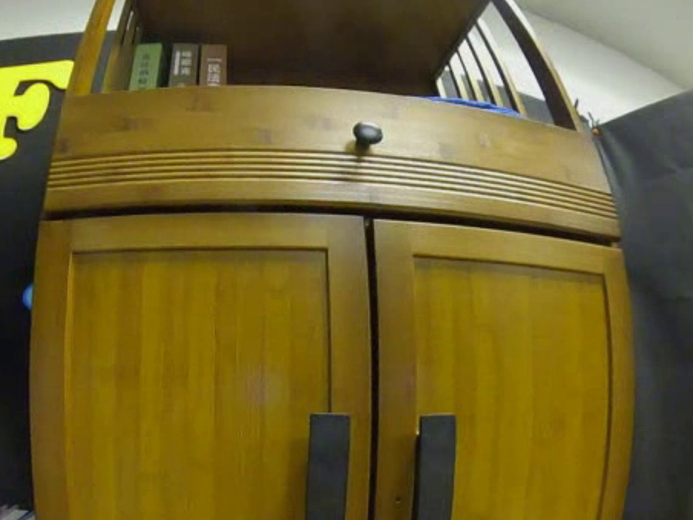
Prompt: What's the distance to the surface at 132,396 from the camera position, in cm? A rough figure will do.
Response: 32 centimetres

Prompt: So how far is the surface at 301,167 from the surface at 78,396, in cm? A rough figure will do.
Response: 27 centimetres

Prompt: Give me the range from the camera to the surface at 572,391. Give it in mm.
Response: 399 millimetres

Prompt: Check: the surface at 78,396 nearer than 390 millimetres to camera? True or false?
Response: true

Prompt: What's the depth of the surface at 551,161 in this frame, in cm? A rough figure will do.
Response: 48 centimetres

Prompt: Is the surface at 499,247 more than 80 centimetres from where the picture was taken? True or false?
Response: false

